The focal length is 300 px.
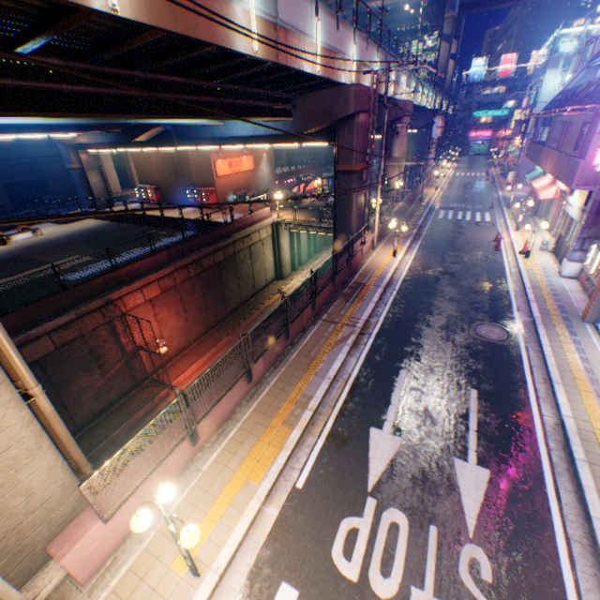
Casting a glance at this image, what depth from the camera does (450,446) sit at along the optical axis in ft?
25.5

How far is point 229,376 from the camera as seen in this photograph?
796cm

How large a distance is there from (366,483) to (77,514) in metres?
6.54

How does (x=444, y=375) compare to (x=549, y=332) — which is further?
(x=549, y=332)

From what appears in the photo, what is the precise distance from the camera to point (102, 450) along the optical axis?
14.7 meters

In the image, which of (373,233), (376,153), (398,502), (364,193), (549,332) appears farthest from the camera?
(376,153)

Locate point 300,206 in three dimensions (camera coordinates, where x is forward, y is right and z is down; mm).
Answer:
(31859, 50, -9906)

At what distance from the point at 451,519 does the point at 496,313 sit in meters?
9.55

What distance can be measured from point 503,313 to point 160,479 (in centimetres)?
1402

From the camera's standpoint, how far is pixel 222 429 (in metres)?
8.23

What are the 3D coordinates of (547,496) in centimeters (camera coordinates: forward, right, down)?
(665, 550, 436)

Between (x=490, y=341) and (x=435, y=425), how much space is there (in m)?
5.03

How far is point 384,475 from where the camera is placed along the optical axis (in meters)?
7.21

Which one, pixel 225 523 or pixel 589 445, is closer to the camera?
pixel 225 523

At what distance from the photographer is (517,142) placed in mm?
42469

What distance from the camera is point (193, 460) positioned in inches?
295

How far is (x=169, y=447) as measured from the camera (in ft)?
21.2

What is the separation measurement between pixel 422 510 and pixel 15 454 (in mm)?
8068

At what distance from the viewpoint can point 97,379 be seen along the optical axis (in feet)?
52.1

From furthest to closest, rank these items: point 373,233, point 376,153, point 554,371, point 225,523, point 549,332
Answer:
point 376,153 > point 373,233 > point 549,332 > point 554,371 > point 225,523

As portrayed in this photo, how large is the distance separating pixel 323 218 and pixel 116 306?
1797 cm

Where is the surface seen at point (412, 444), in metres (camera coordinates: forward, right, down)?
(7.88, 2.94, 3.80)

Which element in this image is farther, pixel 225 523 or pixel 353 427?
pixel 353 427
